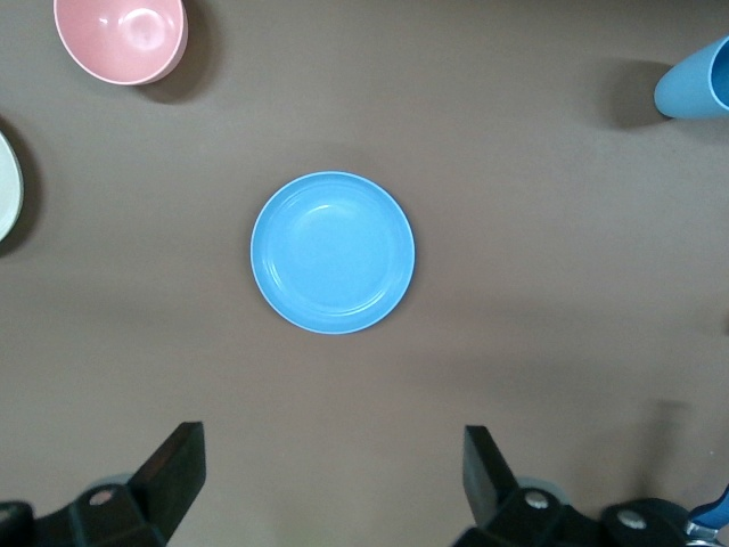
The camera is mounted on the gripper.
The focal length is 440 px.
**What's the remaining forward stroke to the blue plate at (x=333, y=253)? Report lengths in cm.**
39.6 centimeters

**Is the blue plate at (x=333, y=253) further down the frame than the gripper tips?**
no

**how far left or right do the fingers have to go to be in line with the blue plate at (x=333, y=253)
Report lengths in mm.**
28 millimeters to the left

